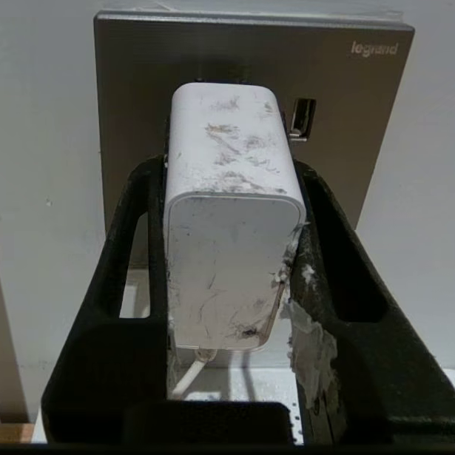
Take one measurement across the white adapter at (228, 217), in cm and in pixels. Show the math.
True size ~ 2.8 cm
Endpoints: (164, 214), (305, 221)
Size in pixels = sqrt((305 - 164)**2 + (221 - 214)**2) = 141 px
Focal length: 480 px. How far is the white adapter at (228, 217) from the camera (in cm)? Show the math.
Depth = focal length * true size / size in pixels = 480 * 2.8 / 141 = 9.5 cm
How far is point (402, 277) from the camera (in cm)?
18.4
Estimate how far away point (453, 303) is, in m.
0.19
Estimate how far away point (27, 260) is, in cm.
17.6
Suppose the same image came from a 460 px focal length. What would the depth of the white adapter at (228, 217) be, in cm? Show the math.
Depth = focal length * true size / size in pixels = 460 * 2.8 / 141 = 9.1 cm
